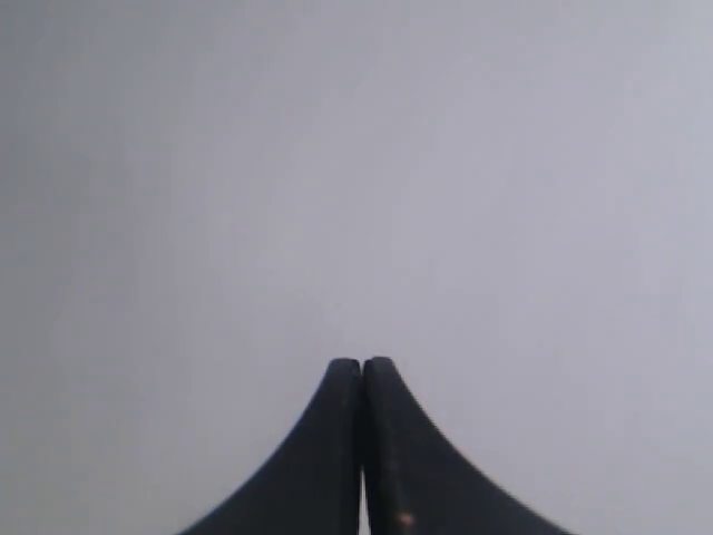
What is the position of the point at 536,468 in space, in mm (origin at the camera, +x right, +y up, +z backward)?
(183, -223, -556)

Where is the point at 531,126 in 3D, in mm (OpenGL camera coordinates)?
(175, 118, -543)

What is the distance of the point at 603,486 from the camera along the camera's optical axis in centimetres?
54.6

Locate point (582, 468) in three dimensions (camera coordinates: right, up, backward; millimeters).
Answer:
(225, -220, -549)

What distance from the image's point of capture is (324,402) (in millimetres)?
96

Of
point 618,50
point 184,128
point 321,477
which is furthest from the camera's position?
point 184,128

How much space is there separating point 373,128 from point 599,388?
0.344 meters

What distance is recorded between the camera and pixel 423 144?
1.849 ft

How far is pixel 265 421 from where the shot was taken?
60.1 centimetres

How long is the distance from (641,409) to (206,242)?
47.5 cm

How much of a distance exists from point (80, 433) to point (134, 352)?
118 mm

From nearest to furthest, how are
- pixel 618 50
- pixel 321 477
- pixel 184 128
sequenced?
1. pixel 321 477
2. pixel 618 50
3. pixel 184 128

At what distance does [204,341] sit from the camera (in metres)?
0.610

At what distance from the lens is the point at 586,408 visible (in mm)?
546

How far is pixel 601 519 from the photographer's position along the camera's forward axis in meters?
0.547

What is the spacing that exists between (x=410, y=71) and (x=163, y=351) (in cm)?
40.6

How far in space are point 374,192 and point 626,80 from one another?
0.261m

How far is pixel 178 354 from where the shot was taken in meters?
0.616

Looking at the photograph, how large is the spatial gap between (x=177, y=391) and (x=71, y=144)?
0.993 ft

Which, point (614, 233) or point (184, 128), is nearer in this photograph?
point (614, 233)

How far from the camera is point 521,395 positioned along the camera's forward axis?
0.557 meters

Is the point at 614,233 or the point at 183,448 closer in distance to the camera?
the point at 614,233

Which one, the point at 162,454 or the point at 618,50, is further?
the point at 162,454
